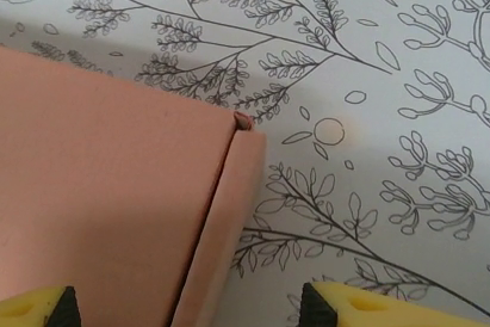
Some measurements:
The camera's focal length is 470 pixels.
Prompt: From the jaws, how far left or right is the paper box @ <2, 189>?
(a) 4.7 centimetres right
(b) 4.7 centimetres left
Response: b

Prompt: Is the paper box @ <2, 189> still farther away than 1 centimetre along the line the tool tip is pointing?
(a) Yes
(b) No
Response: a

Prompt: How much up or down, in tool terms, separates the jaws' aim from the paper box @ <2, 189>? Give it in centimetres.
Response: 0.8 centimetres up

